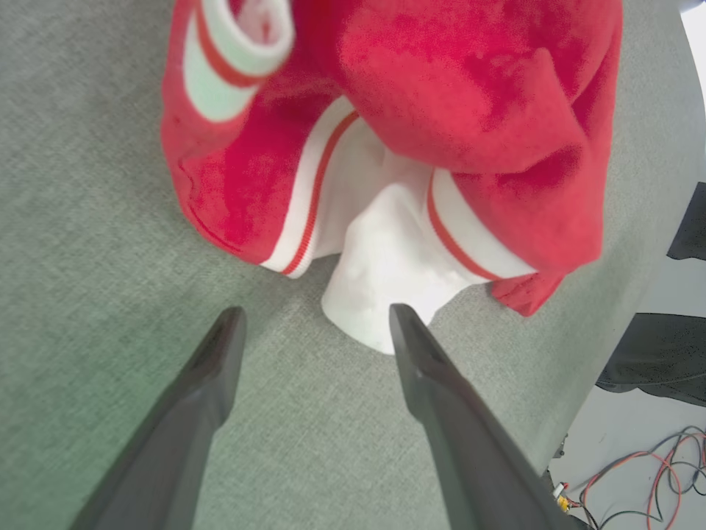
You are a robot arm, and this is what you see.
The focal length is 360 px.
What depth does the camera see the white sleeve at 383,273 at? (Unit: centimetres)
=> Approximately 12.5 centimetres.
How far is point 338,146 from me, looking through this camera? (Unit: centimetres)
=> Roughly 13.0 centimetres.
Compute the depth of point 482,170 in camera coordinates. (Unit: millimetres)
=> It's about 99 millimetres away.
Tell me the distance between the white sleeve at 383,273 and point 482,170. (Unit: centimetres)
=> They're about 4.6 centimetres apart.
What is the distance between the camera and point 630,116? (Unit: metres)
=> 0.285 metres.
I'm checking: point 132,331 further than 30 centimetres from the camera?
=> No.
